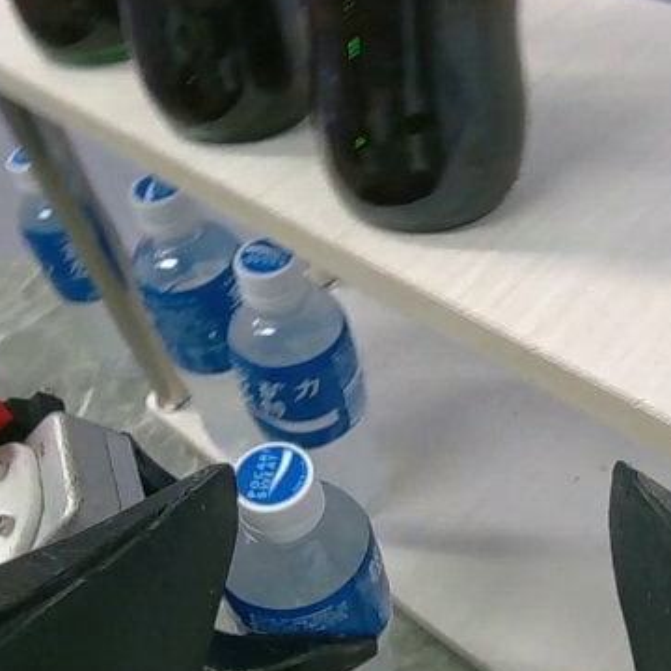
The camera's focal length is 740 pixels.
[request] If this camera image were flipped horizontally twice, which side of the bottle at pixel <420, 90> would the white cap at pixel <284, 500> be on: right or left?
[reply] left
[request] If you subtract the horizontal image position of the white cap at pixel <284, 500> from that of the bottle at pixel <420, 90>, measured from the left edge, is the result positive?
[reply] yes
